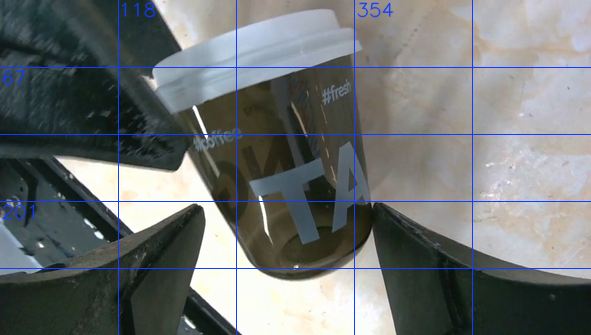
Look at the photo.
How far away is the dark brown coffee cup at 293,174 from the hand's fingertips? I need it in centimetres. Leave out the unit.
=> 4.7
